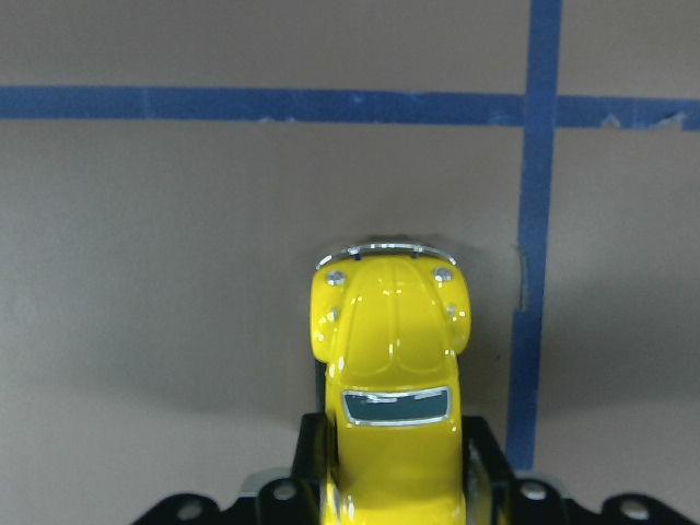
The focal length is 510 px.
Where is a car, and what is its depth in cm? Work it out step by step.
Pixel: (389, 301)
Opposite edges: (325, 383), (458, 383)
Span in the image = 458 - 325 = 133 px
Physical span ≈ 3.6 cm
Depth = focal length × physical span / span in the image = 510 × 3.6 / 133 = 13.8 cm
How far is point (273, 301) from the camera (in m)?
0.171
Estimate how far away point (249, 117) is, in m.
0.160
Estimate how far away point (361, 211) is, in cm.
16.7
